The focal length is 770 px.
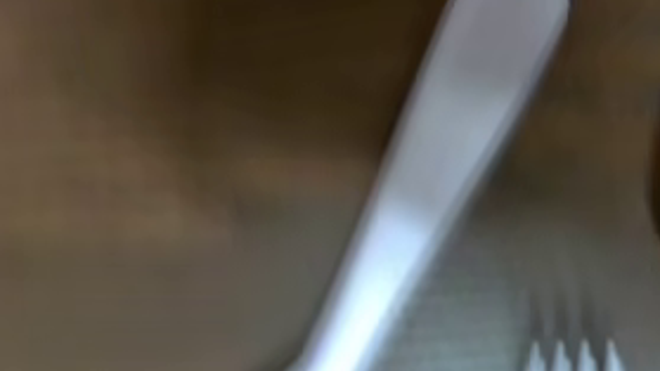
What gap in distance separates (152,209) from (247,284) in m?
0.028

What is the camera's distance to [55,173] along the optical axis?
18.5 cm

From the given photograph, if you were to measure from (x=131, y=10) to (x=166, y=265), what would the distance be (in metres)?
0.059

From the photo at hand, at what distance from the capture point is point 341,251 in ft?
0.572

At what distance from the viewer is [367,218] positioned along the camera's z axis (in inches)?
6.72

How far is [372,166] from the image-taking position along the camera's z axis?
0.560 feet

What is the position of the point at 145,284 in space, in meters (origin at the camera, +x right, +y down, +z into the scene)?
(-0.043, 0.023, 0.184)

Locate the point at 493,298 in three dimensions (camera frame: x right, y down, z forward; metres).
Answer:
(0.037, 0.025, 0.169)

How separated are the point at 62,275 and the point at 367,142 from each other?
3.16 inches

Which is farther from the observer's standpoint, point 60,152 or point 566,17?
point 60,152

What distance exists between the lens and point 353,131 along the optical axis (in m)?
0.171

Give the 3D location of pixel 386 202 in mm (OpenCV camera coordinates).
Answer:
(13, 4, 169)

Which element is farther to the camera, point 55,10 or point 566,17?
point 55,10

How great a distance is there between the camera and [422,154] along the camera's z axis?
0.545 feet

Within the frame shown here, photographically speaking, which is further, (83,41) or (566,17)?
(83,41)

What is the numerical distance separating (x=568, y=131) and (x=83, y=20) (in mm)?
111

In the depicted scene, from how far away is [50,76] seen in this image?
183 millimetres

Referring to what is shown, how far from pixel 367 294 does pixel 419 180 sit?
0.092 ft

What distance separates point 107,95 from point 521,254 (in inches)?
3.96

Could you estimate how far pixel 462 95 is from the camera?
164mm

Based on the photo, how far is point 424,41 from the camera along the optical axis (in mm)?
166
